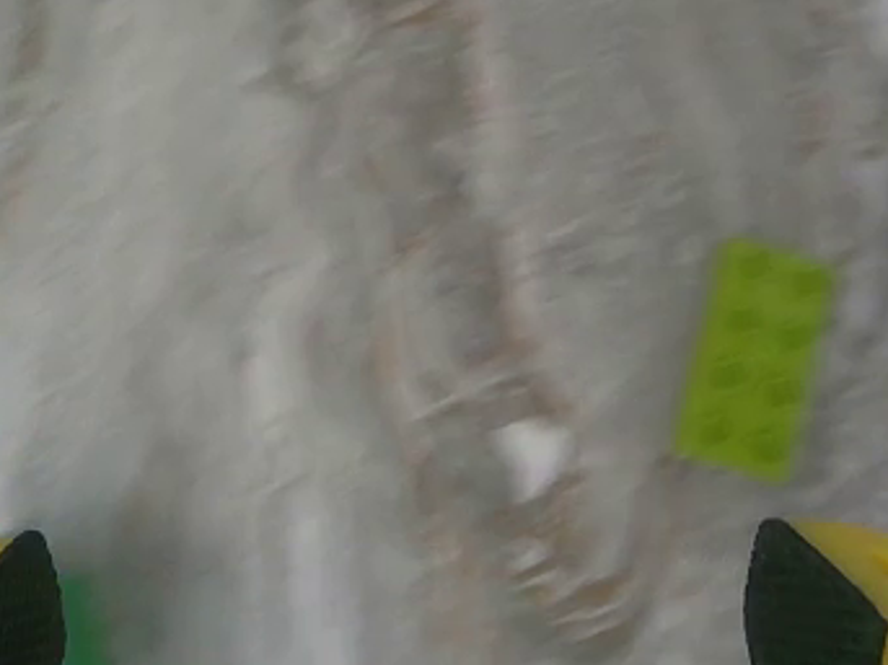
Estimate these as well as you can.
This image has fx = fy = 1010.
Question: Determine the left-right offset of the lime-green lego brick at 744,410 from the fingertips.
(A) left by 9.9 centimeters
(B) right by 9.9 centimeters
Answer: B

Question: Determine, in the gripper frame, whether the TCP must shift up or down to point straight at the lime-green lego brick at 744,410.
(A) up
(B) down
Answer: B

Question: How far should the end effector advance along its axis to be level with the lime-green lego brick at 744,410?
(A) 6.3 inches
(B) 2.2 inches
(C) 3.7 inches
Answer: A

